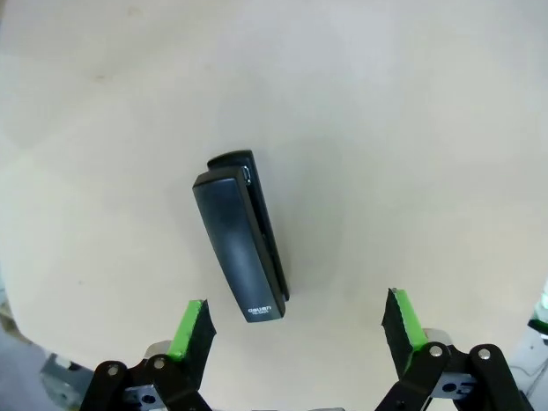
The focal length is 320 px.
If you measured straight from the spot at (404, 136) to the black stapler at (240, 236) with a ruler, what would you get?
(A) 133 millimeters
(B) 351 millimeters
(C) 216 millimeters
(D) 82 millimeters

(A) 133 millimeters

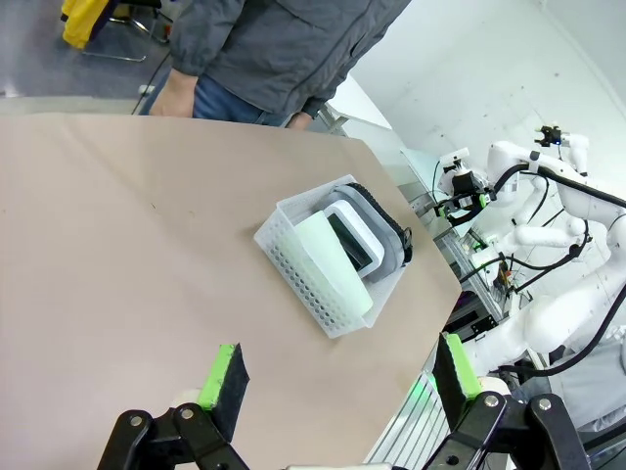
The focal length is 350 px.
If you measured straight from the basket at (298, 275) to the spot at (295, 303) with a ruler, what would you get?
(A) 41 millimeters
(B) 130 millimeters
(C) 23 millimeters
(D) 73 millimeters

(A) 41 millimeters

